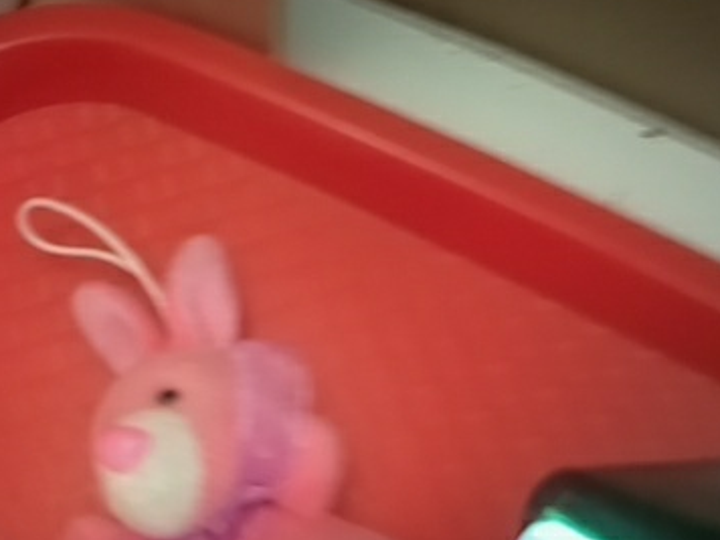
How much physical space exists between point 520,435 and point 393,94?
0.090 meters

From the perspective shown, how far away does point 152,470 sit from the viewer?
94mm

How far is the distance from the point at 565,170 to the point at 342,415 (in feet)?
0.277

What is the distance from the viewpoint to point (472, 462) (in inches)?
5.45

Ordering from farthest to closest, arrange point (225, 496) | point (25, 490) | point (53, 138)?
point (53, 138), point (25, 490), point (225, 496)

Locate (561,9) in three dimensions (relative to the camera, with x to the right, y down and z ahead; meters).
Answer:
(0.049, -0.064, 0.172)

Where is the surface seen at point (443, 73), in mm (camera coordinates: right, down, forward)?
(22, -51, 180)

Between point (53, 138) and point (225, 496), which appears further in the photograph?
point (53, 138)

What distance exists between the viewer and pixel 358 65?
177 mm

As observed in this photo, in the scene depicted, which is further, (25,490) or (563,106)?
(563,106)

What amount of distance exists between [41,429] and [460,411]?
3.46 inches

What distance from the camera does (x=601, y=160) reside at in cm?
17.6

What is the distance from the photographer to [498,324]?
151 millimetres

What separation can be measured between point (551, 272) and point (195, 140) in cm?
8.7

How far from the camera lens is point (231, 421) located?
101 millimetres

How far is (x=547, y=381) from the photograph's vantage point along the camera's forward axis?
0.147 meters

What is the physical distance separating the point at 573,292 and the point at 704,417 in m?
0.039

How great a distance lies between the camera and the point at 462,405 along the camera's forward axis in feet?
0.469

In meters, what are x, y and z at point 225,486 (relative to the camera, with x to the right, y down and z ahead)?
(-0.020, 0.033, 0.098)

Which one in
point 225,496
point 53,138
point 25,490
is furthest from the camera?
point 53,138

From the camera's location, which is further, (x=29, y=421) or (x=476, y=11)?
(x=476, y=11)

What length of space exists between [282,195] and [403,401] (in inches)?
2.16

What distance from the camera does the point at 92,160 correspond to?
0.504 ft
